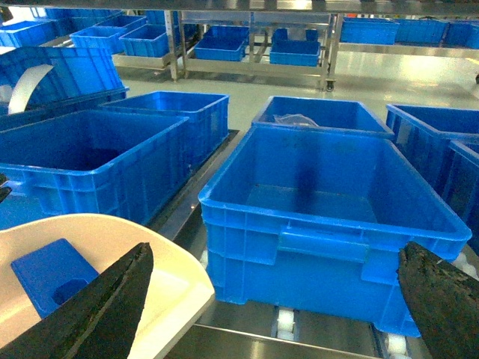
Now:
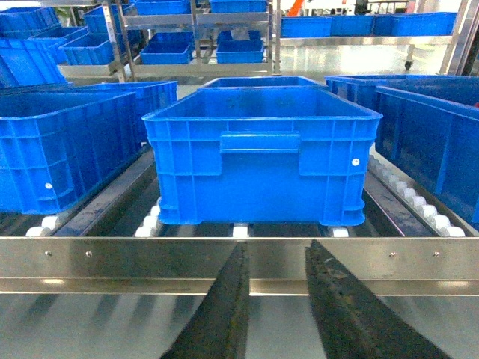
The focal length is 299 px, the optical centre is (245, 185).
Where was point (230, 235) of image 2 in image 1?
[276, 322]
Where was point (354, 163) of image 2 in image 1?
hidden
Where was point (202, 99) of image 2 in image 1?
[256, 136]
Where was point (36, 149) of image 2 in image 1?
[91, 202]
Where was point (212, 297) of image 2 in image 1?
on the gripper
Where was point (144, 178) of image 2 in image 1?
[190, 222]
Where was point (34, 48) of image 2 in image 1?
[97, 54]
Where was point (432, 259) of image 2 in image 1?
out of view
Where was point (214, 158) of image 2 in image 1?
[269, 247]
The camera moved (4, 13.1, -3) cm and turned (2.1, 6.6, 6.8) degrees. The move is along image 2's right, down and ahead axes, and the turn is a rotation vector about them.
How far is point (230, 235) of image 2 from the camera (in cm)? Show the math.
Same point in image 1: (276, 322)
Lens distortion: small
Without the rotation = (276, 322) rotated by (-2.1, -6.6, -6.8) degrees = (259, 332)
Parallax in y = 332 - 235 = 97 px
Pixels from centre = 332 - 185 = 147 px
Depth = (focal length * move down - pixels from centre * move ahead) / parallax = (299 * 13.1 - 147 * (-3)) / 97 = (3916.9 - (-441)) / 97 = 4357.9 / 97 = 44.9 cm
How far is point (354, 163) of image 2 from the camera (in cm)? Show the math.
Same point in image 1: hidden, so can't triangulate
Depth: about 40.9 cm
